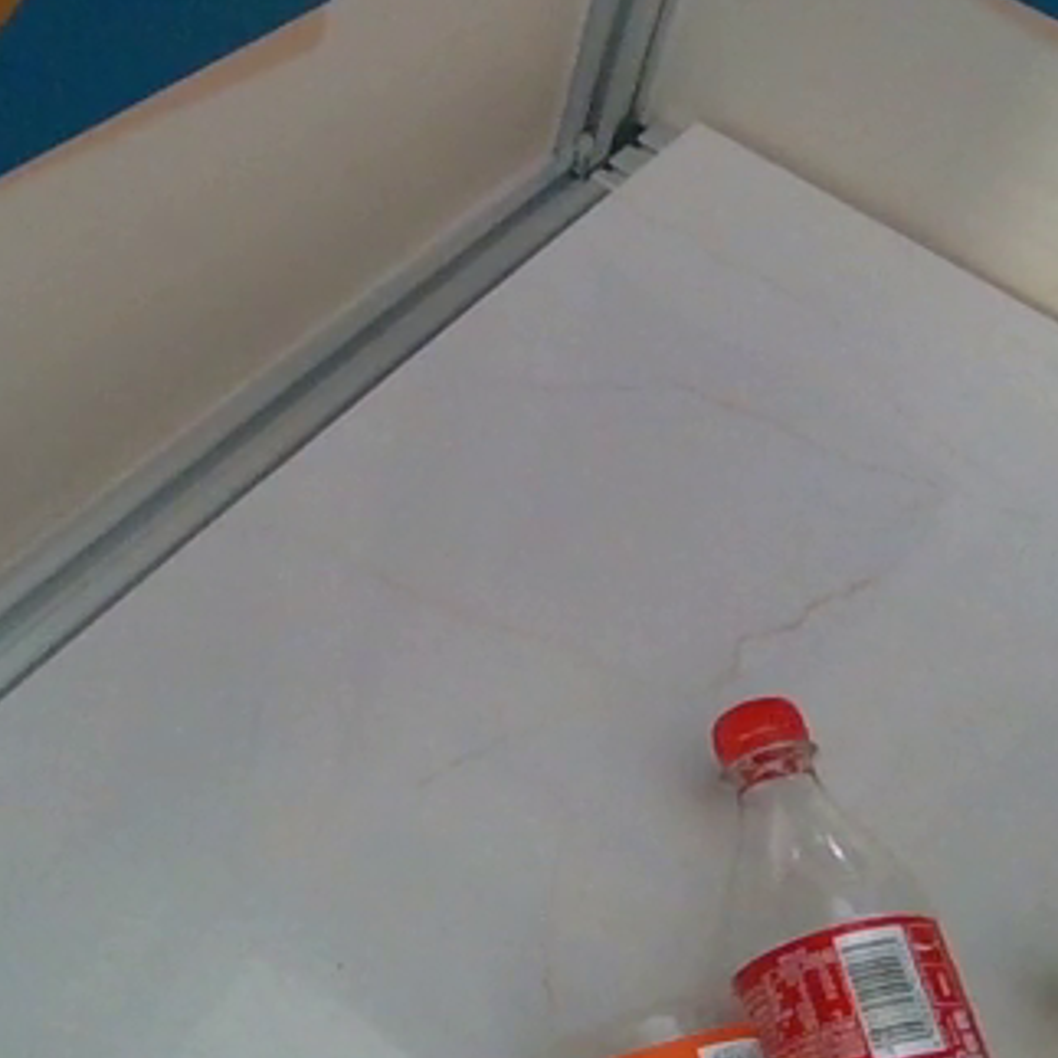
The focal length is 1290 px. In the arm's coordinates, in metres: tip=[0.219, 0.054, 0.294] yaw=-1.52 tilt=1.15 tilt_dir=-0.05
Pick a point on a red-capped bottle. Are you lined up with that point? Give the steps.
Red-capped bottle: pixel (859, 990)
Where the gripper would land if lowered straight down: below the picture
Gap right in the picture ≈ 0.137 m
Gap up in the picture ≈ 0.088 m
Picture right, in the arm's axes = (cos(yaw), sin(yaw)) = (cos(-1.52), sin(-1.52)) = (0.051, -0.999)
Picture up, in the arm's axes = (-sin(yaw), cos(yaw)) = (0.999, 0.051)
Move = gap right × picture right + gap up × picture up = 0.137 × (0.051, -0.999) + 0.088 × (0.999, 0.051) = (0.095, -0.132) m
Target = tip + move = (0.219, 0.054) + (0.095, -0.132) = (0.314, -0.078) m
Length of the move = √(0.095² + (-0.132)²) = 0.163 m
Lined up (within 0.02 m)? 0.163 ≥ 0.02, so no
